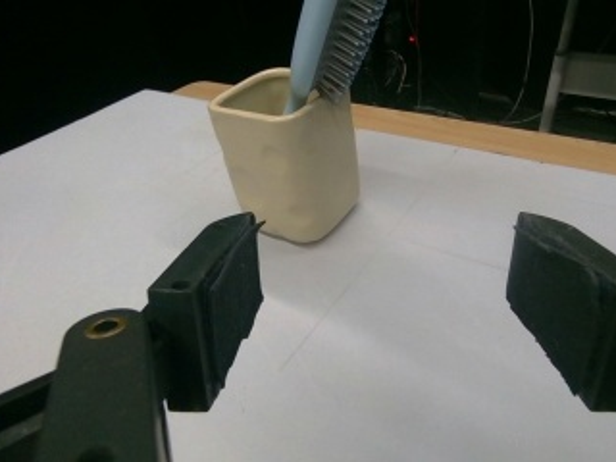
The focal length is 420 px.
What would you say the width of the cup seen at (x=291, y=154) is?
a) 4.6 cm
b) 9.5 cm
b
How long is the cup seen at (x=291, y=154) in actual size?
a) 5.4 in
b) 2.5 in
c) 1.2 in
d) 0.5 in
a
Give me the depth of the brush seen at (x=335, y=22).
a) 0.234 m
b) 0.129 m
a
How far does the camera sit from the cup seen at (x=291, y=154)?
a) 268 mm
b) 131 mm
a
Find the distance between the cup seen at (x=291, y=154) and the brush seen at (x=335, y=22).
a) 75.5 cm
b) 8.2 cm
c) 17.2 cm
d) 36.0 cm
b
